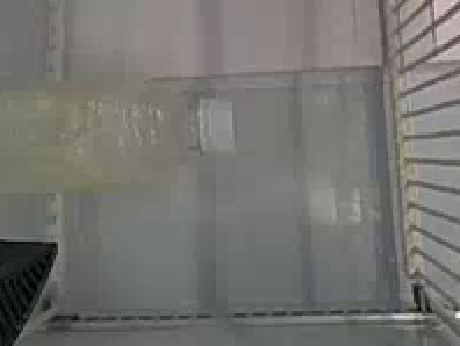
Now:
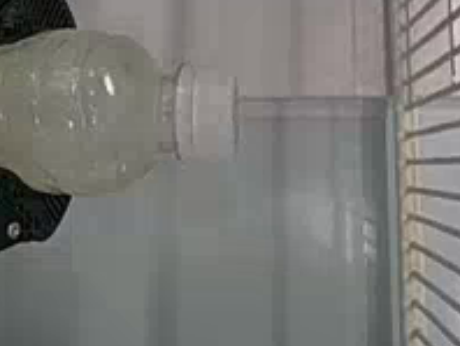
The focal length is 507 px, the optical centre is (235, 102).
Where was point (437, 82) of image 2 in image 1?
[423, 49]
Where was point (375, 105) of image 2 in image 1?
[373, 73]
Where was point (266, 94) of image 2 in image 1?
[284, 68]
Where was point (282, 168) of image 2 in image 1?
[300, 129]
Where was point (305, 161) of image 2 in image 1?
[318, 122]
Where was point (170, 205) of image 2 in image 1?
[209, 164]
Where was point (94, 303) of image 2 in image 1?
[150, 248]
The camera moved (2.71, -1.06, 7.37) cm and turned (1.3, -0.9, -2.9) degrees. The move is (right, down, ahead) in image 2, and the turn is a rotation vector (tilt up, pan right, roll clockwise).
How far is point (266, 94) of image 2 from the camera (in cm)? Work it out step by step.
In image 1: (284, 68)
Lens distortion: small
With the camera's turn undone = (284, 68) rotated by (-1.3, 0.9, 2.9) degrees = (293, 82)
Disparity in x = 293 - 266 = 27 px
Pixels from centre = 293 - 235 = 58 px
Depth = (focal length * move right - pixels from centre * move ahead) / disparity = (507 * 2.71 - 58 * 7.37) / 27 = (1373.97 - 427.46) / 27 = 946.51 / 27 = 35.1 cm
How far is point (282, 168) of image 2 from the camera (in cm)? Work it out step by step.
In image 1: (300, 129)
Lens distortion: small
With the camera's turn undone = (300, 129) rotated by (-1.3, 0.9, 2.9) degrees = (306, 144)
Disparity in x = 306 - 282 = 24 px
Pixels from centre = 306 - 235 = 71 px
Depth = (focal length * move right - pixels from centre * move ahead) / disparity = (507 * 2.71 - 71 * 7.37) / 24 = (1373.97 - 523.27) / 24 = 850.7 / 24 = 35.4 cm
